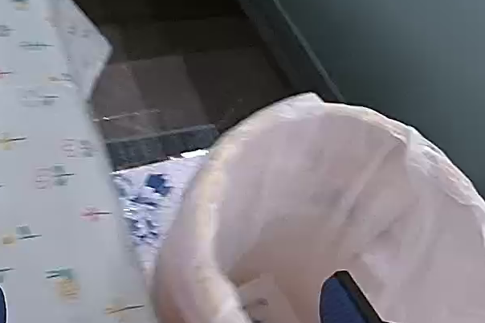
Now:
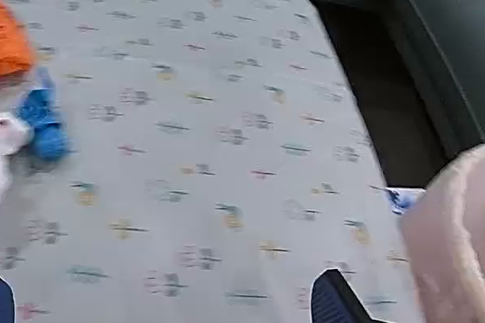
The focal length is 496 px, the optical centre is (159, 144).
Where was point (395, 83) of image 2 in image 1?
[235, 16]
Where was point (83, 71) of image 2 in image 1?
out of view
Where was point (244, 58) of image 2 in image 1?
out of view
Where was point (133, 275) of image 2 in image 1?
out of view
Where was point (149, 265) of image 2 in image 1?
out of view
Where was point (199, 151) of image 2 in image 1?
out of view
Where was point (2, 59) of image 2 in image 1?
out of view
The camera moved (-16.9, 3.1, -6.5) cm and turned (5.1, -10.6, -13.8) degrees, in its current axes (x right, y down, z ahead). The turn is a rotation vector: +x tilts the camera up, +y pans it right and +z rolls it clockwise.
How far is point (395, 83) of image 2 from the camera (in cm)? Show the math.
Match in image 1: (235, 16)
Lens distortion: too large to triangulate
Depth by eye ≈ 120.8 cm
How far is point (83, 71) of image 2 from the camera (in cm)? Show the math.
Match in image 1: out of view, so can't triangulate
Depth by eye ≈ 39.3 cm
